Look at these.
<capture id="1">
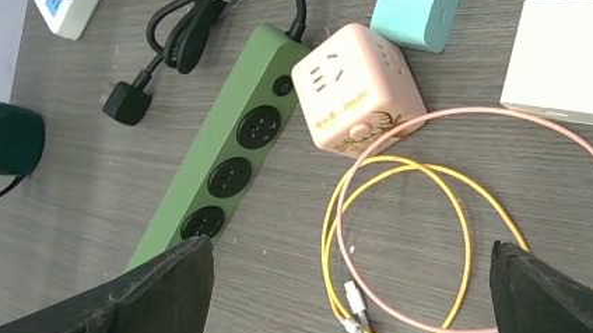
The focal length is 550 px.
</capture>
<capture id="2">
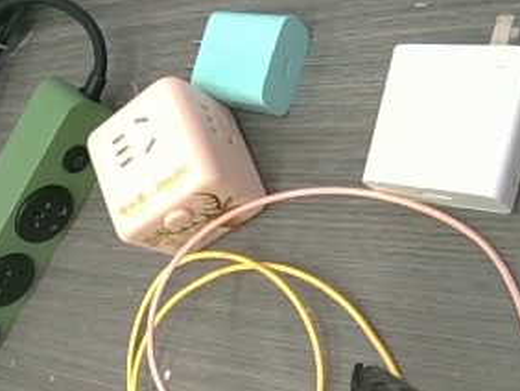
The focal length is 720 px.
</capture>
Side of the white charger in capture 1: right.
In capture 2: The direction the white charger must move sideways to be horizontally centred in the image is left.
